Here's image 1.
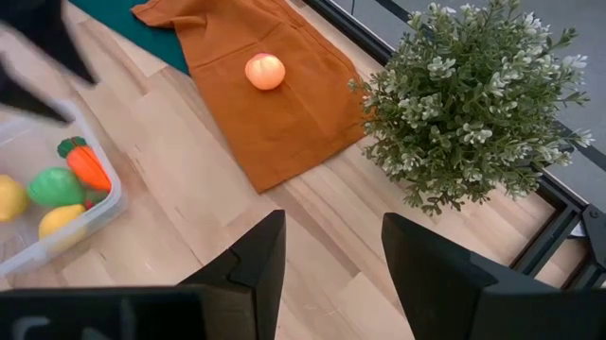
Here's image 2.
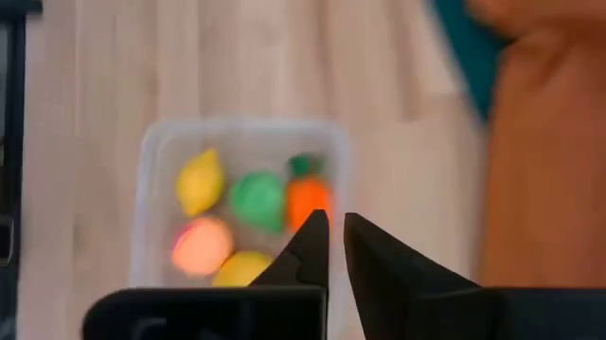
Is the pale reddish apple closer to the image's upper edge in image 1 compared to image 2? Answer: yes
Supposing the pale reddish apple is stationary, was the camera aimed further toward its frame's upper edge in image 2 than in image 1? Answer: yes
